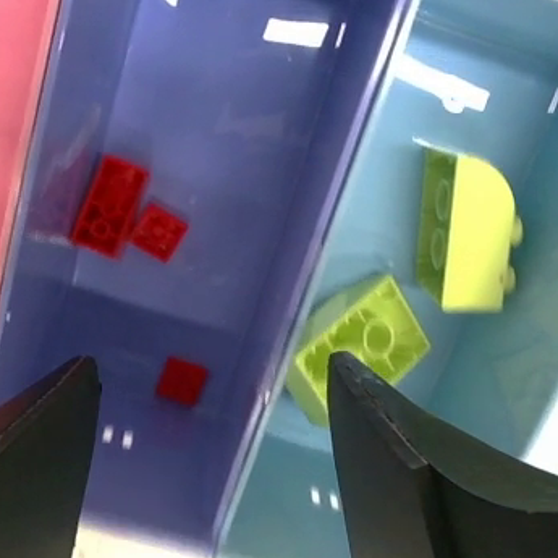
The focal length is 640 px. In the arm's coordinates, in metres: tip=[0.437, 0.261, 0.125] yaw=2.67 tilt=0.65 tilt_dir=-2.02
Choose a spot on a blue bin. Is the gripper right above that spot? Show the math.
Blue bin: at (228, 23)
Going straight down, the gripper lands at: (224, 288)
Offset right in the image ≈ 0.003 m
Offset up in the image ≈ 0.089 m
Image right, in the arm's axes = (cos(yaw), sin(yaw)) = (cos(2.67), sin(2.67)) = (-0.891, 0.454)
Image up, in the arm's axes = (-sin(yaw), cos(yaw)) = (-0.454, -0.891)
Move = offset right × image right + offset up × image up = 0.003 × (-0.891, 0.454) + 0.089 × (-0.454, -0.891) = (-0.043, -0.078) m
New position = tip + move = (0.437, 0.261) + (-0.043, -0.078) = (0.394, 0.183) m
Length of the move = √((-0.043)² + (-0.078)²) = 0.089 m
Lined up (within 0.02 m)? 0.089 ≥ 0.02, so no
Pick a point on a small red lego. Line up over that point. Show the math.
Small red lego: at (183, 379)
Going straight down, the gripper lands at: (224, 288)
Offset right in the image ≈ -0.017 m
Offset up in the image ≈ -0.035 m
Image right, in the arm's axes = (cos(yaw), sin(yaw)) = (cos(2.67), sin(2.67)) = (-0.891, 0.454)
Image up, in the arm's axes = (-sin(yaw), cos(yaw)) = (-0.454, -0.891)
Move = offset right × image right + offset up × image up = -0.017 × (-0.891, 0.454) + (-0.035) × (-0.454, -0.891) = (0.031, 0.023) m
New position = tip + move = (0.437, 0.261) + (0.031, 0.023) = (0.468, 0.284) m
Length of the move = √(0.031² + 0.023²) = 0.039 m
Lined up to begin with (within 0.02 m)? 0.039 ≥ 0.02, so no
